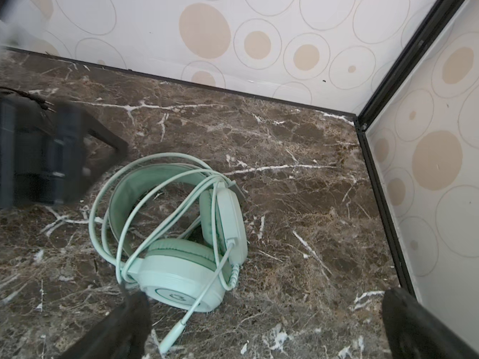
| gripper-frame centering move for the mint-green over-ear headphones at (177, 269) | left: 9 cm / down: 11 cm |
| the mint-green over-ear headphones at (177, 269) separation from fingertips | 18 cm |
